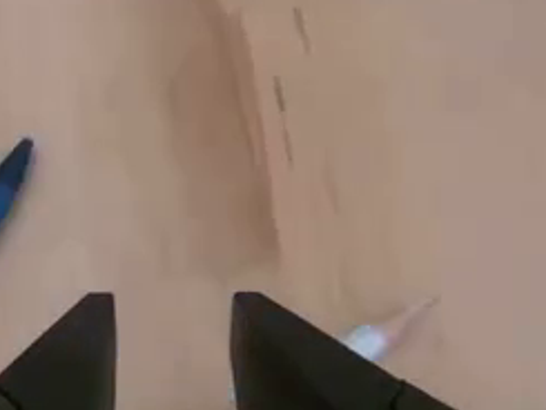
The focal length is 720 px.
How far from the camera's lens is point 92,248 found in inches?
6.93

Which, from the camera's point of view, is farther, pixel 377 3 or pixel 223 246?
pixel 377 3

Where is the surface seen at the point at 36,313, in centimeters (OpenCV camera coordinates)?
(-5.7, 2.6, 16.8)

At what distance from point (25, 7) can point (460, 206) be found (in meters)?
0.13

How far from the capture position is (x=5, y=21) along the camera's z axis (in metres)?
0.20

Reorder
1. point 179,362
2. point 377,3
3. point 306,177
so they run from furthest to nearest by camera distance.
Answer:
1. point 377,3
2. point 306,177
3. point 179,362

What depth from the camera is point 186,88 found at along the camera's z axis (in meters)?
0.20

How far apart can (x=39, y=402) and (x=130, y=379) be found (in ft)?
0.34

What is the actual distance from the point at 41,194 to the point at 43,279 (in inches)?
0.89

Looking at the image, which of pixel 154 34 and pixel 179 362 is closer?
pixel 179 362

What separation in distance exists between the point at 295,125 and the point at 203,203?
0.03m

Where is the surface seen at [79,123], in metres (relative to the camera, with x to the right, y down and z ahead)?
(-0.052, -0.022, 0.187)

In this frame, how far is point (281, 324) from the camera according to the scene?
9.6 cm

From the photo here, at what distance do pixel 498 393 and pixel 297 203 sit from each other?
62mm

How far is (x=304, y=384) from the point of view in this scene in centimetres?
8.0

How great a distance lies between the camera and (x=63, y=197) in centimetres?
18.0

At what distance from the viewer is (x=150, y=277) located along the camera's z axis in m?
0.17

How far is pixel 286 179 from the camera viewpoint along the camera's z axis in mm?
190

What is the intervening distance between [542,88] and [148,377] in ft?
0.42

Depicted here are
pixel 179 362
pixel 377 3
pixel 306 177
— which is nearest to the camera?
pixel 179 362

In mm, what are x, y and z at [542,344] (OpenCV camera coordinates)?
(60, 32, 184)

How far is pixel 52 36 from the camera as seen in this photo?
0.20m
